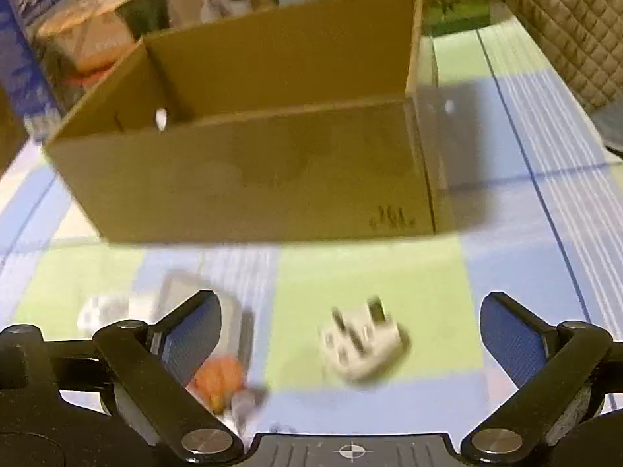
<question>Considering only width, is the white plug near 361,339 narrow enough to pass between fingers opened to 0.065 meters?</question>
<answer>Yes.</answer>
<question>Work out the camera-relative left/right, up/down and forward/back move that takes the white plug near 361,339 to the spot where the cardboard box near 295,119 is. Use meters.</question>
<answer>0.043 meters to the left; 0.140 meters up; 0.024 meters forward.</answer>
